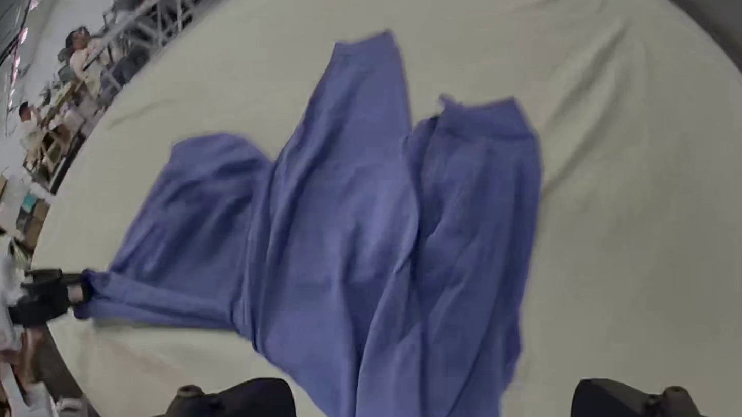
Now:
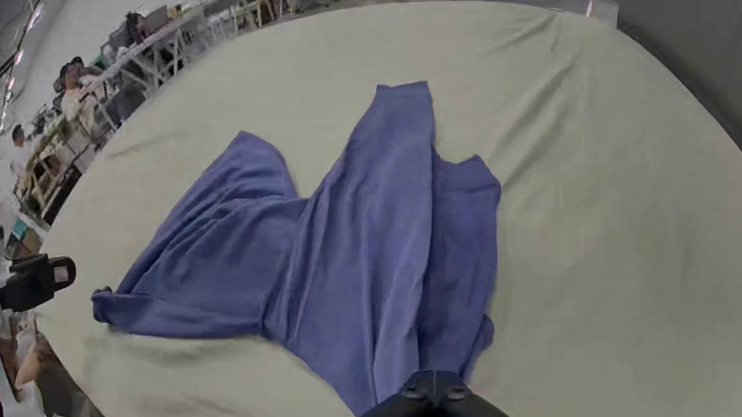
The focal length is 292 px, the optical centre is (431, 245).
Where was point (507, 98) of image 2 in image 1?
[556, 56]
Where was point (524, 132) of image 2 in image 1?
[580, 100]
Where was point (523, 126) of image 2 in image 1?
[579, 94]
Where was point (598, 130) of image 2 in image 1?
[663, 109]
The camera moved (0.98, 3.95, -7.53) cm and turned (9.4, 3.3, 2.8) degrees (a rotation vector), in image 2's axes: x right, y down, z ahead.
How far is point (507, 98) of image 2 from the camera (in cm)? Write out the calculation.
Match in image 1: (556, 56)
Lens distortion: too large to triangulate
Depth by eye ~ 42.5 cm
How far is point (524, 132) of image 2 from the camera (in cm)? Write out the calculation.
Match in image 1: (580, 100)
Lens distortion: too large to triangulate
Depth by eye ~ 37.2 cm
